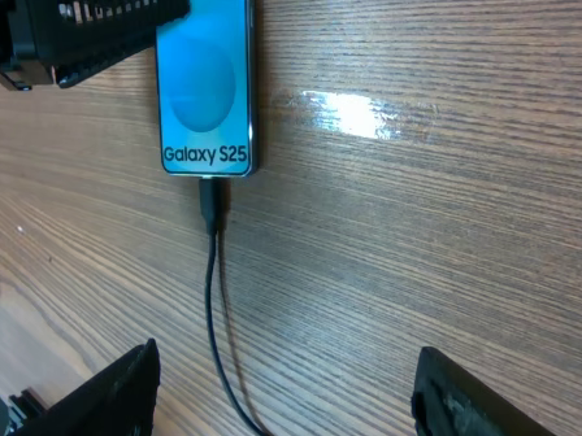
Operator: How far back from the lens is pixel (502,287)? No need to be exact.
Robot: 17 centimeters
Operator: Of the two, pixel (243,103) and pixel (464,103), which is closest to the camera?
Robot: pixel (464,103)
Operator: Is pixel (430,414) further away from the camera than pixel (31,417)?
Robot: no
Operator: How far away from the viewer does pixel (352,84) sit? No need to be exact.
Robot: 20 centimeters
Operator: Tell me the distance between pixel (352,84) and pixel (68,125). No need to be exact.
Robot: 27 centimeters
